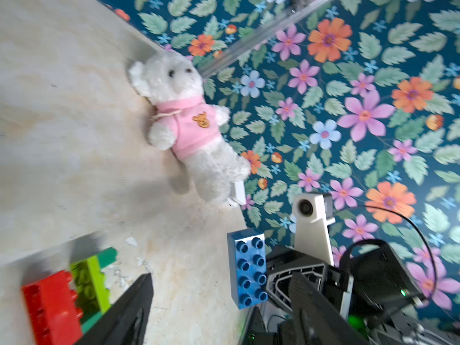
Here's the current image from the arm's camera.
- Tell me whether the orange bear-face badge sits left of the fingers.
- yes
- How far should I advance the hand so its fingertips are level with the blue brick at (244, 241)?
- roughly 6.5 cm
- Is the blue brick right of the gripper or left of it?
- right
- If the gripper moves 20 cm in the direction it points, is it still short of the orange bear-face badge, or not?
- yes
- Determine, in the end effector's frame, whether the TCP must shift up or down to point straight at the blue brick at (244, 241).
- down
